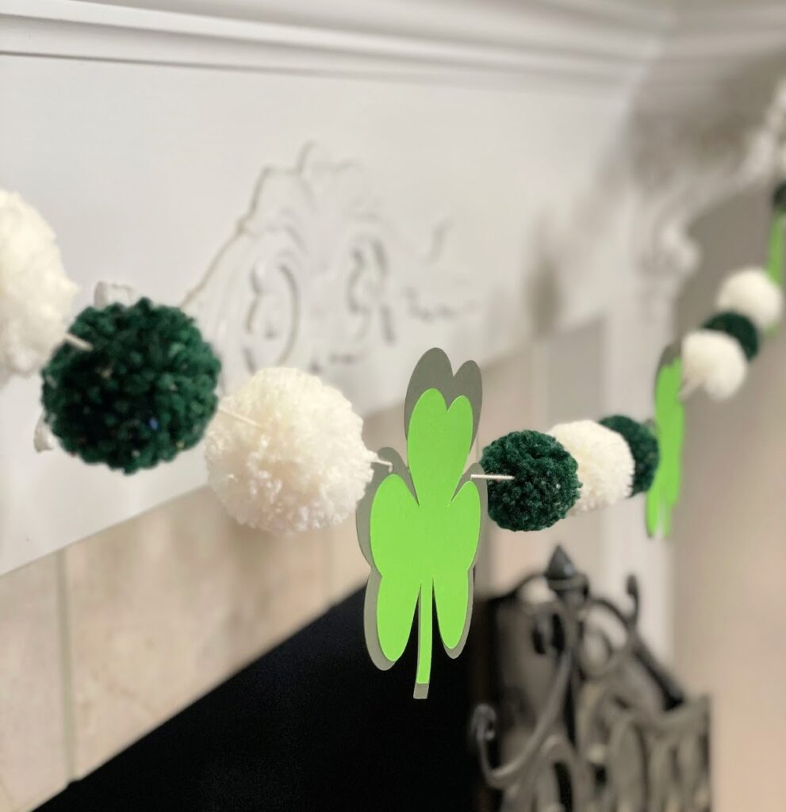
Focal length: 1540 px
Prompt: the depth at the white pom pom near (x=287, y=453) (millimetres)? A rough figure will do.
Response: About 537 mm.

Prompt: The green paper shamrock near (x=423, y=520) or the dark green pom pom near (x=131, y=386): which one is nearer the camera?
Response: The dark green pom pom.

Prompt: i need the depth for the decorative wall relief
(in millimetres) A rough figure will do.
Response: About 774 mm.

